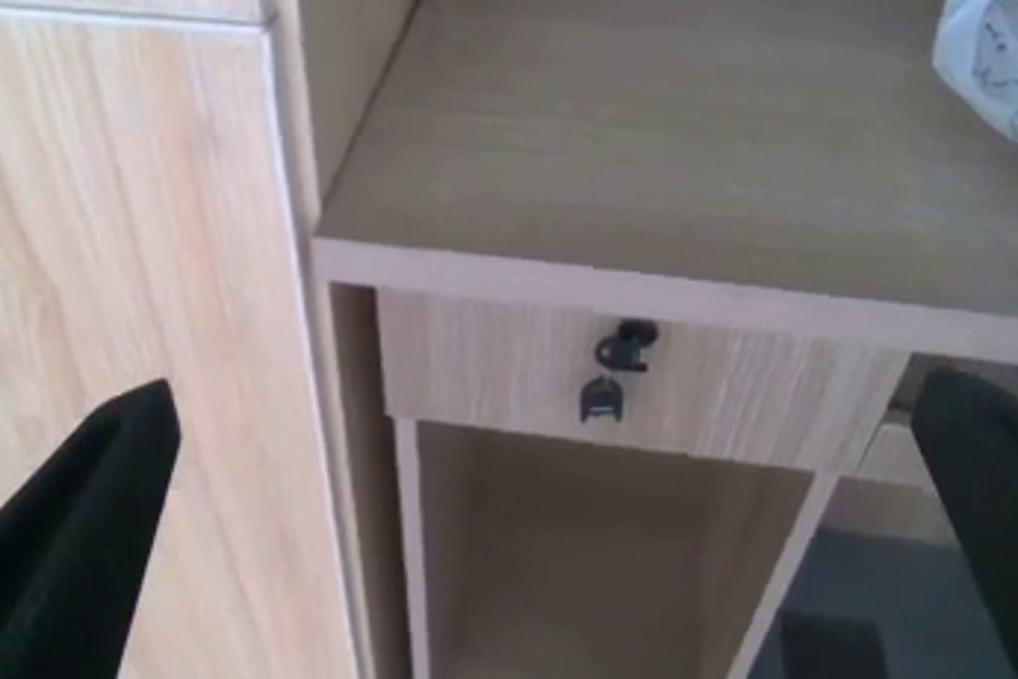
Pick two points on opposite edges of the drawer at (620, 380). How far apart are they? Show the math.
Actual span ~ 29.0 cm
Opposite edges: (380, 350), (881, 413)
Span in pixels = sqrt((881 - 380)**2 + (413 - 350)**2) = 505 px
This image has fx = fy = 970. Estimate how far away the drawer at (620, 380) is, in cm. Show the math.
Distance = focal length * actual span / span in pixels = 970 * 29.0 / 505 = 55.7 cm
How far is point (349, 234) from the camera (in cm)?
50.3
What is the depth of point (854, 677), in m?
1.11
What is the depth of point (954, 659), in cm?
111.7
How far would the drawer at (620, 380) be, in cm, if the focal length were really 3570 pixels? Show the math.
Distance = focal length * actual span / span in pixels = 3570 * 29.0 / 505 = 205.0 cm
